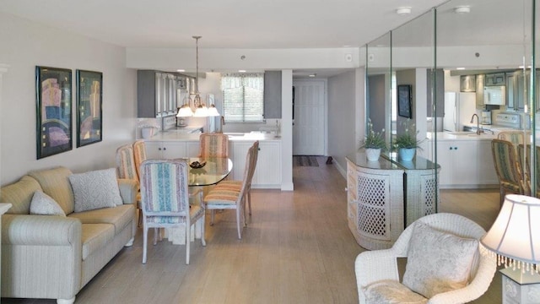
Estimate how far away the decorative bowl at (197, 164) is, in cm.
575.4
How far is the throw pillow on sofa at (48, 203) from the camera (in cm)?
371.5
